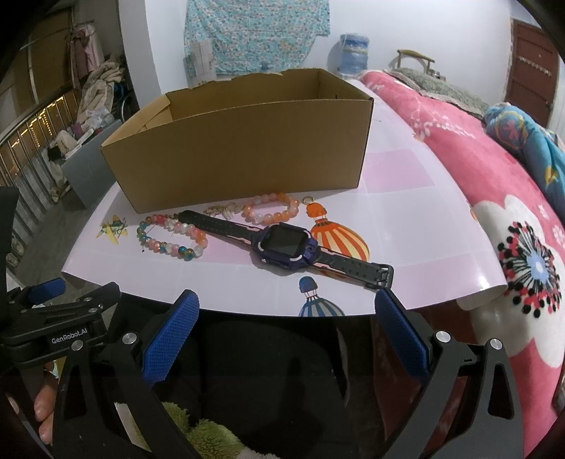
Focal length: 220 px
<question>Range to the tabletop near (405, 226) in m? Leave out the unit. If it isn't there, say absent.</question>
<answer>0.208</answer>
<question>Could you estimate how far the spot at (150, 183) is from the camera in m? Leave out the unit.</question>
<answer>0.216</answer>
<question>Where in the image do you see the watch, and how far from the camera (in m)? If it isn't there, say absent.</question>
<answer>(286, 244), 0.188 meters</answer>
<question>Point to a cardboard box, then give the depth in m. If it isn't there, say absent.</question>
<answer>(240, 149), 0.210 meters</answer>
